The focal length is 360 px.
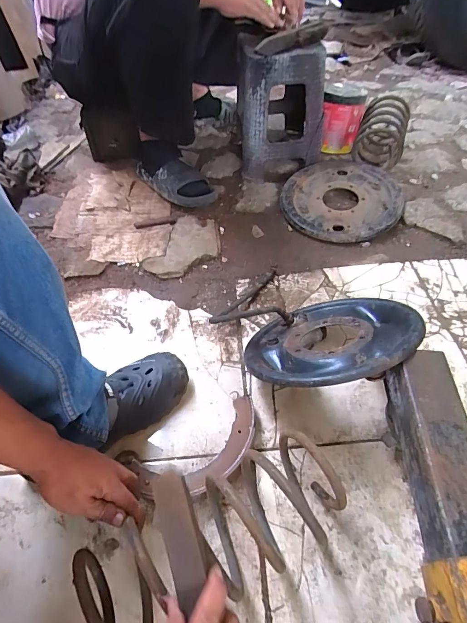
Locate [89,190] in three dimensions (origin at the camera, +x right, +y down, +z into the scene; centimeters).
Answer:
(-41.2, -34.6, 105.1)

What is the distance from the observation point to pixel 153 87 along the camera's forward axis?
815 mm

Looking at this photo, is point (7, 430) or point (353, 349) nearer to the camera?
point (7, 430)

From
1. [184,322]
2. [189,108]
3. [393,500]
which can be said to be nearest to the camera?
[393,500]

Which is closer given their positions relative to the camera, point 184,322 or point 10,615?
point 10,615

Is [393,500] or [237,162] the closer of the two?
[393,500]

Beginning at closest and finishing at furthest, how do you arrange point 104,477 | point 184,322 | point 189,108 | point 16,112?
point 104,477 → point 184,322 → point 189,108 → point 16,112

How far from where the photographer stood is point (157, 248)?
868 mm

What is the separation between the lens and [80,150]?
4.034 feet

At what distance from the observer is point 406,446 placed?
428 mm

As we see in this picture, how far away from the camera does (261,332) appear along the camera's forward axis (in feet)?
2.17

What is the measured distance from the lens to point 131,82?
2.663 ft

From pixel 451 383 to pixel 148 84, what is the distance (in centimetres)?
82.4

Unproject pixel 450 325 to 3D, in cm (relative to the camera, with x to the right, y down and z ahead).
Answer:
(42.0, 2.8, 69.7)

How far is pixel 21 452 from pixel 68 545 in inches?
8.96

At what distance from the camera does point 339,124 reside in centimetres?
104.0

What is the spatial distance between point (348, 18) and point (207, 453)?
2.63m

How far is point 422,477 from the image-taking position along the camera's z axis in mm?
381

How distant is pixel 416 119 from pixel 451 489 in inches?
50.50

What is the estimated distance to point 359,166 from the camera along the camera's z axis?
0.99 m

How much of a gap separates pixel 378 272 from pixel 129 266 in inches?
22.34

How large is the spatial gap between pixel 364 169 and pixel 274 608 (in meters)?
0.98

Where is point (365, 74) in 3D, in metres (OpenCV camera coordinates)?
(0.572, -1.029, 1.611)
